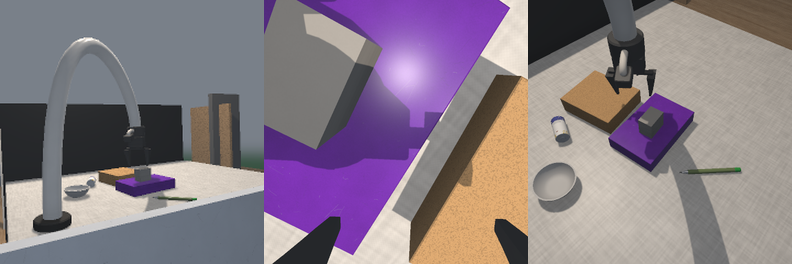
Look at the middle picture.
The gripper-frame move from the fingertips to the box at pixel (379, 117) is 22 mm left, 44 mm up and 41 mm forward.
